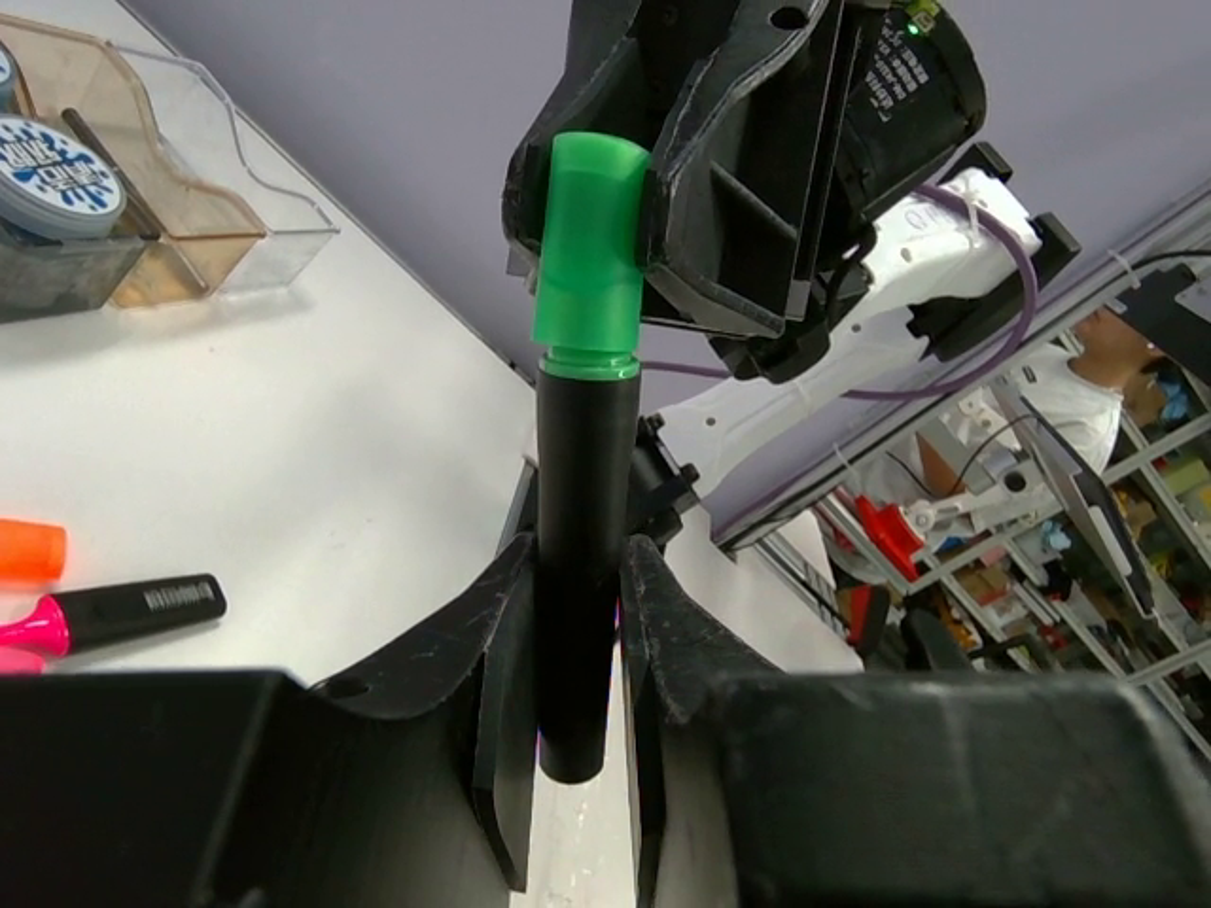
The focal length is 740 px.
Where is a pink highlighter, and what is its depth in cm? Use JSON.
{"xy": [86, 619], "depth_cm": 30.5}
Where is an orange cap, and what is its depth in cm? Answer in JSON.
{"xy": [31, 547], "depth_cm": 30.7}
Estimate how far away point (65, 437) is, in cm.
36.0
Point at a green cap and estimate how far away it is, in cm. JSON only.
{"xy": [591, 282], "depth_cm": 11.8}
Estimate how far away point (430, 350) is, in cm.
67.7
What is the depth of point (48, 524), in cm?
31.8
